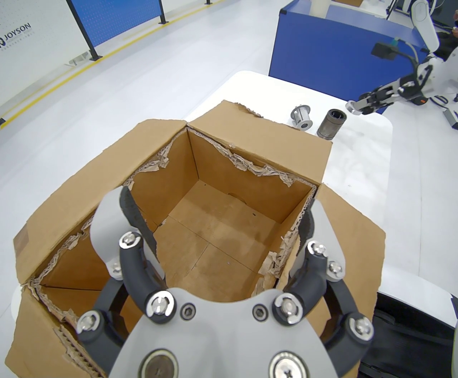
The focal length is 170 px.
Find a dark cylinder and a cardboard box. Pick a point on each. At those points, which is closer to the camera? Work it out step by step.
Dark cylinder: at (334, 118), depth ≈ 43.9 cm
Cardboard box: at (223, 188), depth ≈ 38.5 cm
Comparison: 38.5 < 43.9
Closer to the camera: cardboard box
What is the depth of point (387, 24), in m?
0.687
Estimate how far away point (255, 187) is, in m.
0.309
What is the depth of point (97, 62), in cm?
219.9
